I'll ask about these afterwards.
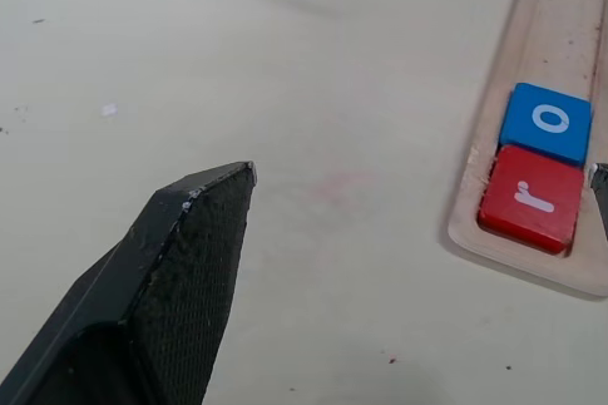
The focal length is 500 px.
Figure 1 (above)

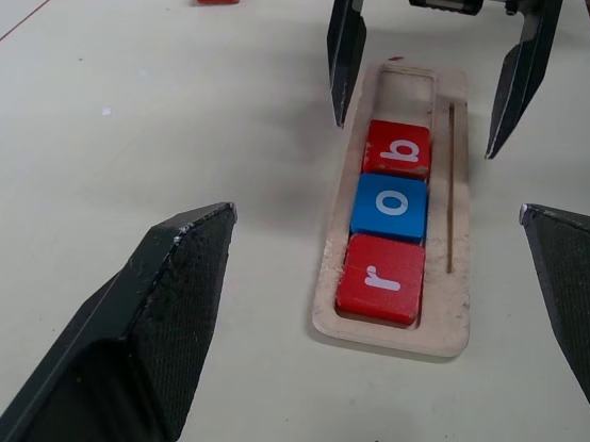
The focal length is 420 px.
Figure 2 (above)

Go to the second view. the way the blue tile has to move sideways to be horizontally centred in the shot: left.
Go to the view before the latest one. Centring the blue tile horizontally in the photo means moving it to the left.
